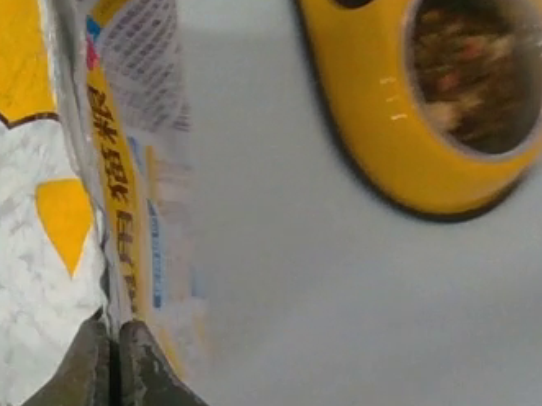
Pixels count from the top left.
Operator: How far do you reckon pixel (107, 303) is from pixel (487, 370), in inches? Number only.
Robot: 18.5
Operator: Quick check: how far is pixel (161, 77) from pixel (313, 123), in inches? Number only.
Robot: 9.1
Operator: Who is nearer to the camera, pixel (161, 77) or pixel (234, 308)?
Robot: pixel (161, 77)
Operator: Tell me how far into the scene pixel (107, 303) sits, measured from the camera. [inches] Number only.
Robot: 5.9
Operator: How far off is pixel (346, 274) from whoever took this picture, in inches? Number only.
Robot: 20.1
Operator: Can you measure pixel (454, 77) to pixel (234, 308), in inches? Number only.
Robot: 9.2
